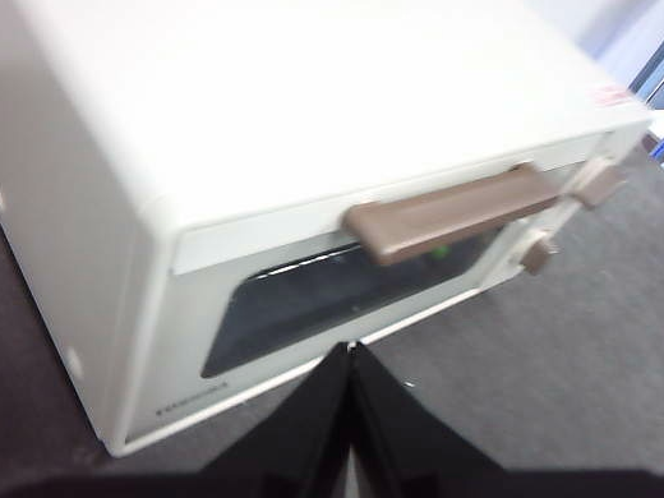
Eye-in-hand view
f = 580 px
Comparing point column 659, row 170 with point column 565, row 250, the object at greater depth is point column 659, row 170.
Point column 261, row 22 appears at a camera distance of 283 mm.
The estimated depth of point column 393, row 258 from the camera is 233 mm.
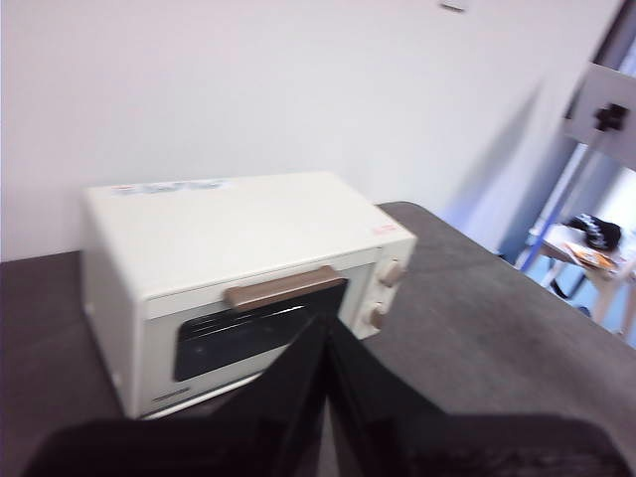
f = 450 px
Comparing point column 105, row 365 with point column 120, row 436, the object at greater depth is point column 105, row 365.
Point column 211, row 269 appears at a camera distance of 442 mm.
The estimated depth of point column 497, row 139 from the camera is 1339 mm.
